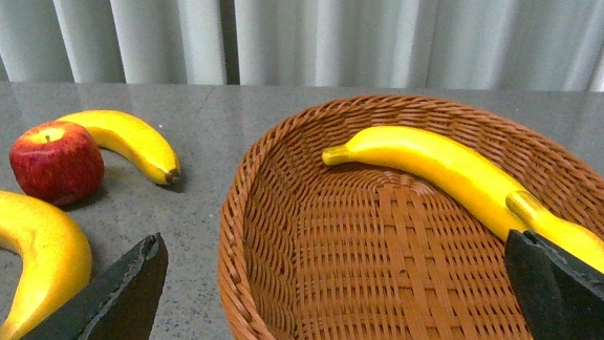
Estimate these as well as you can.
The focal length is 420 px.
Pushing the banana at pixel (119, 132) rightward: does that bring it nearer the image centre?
yes
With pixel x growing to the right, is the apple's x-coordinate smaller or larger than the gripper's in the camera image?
smaller
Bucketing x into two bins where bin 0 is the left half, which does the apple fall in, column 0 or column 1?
column 0
